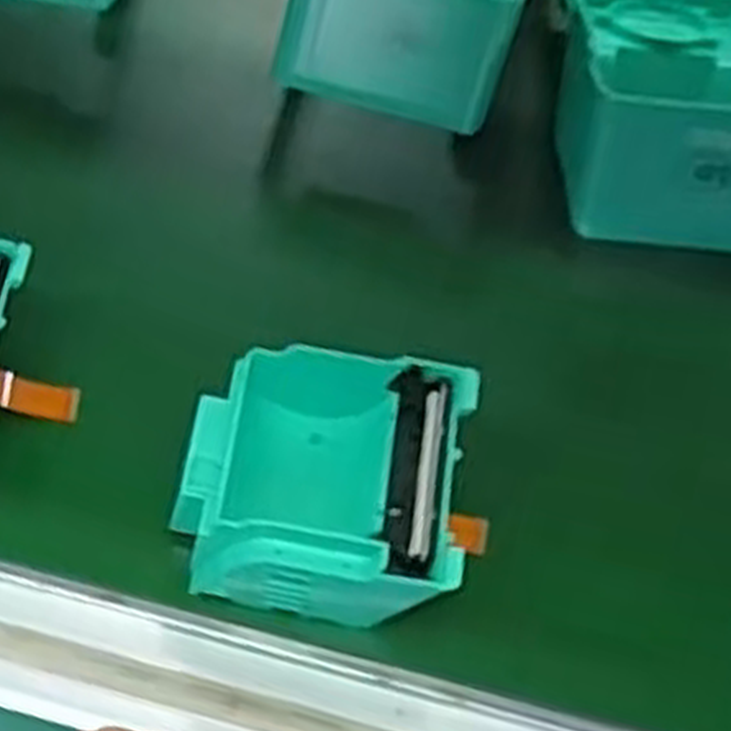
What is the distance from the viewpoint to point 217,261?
1.670 ft

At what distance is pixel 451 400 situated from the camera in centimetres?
37.2

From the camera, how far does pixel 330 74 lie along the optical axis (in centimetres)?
46.0

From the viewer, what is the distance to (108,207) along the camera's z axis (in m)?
0.50

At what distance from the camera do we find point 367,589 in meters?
0.34

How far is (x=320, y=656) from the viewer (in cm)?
35.8

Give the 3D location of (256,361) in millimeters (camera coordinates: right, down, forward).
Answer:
(-33, -1, 372)

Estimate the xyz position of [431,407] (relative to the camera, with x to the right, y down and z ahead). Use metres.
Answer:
(0.019, 0.013, 0.372)

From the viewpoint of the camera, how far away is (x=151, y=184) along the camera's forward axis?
19.88 inches

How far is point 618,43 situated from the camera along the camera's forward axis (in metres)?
0.49

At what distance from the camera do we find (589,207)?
0.44 metres
